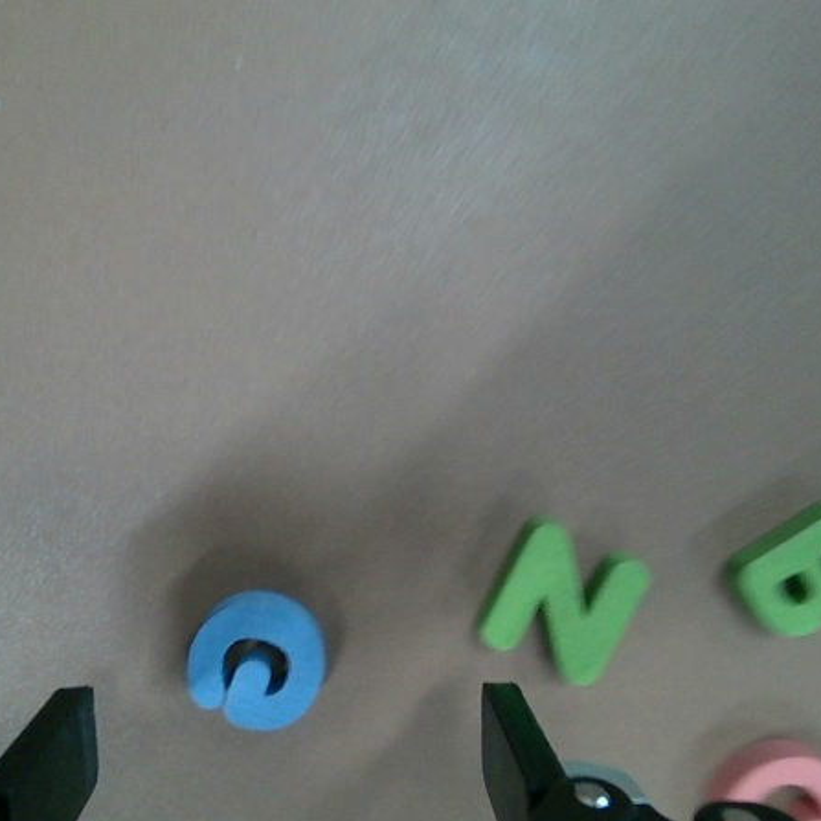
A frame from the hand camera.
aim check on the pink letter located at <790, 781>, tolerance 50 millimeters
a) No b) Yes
a
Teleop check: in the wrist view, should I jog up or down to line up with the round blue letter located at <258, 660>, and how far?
up: 8 millimeters
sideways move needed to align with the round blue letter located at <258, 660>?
left: 7 millimeters
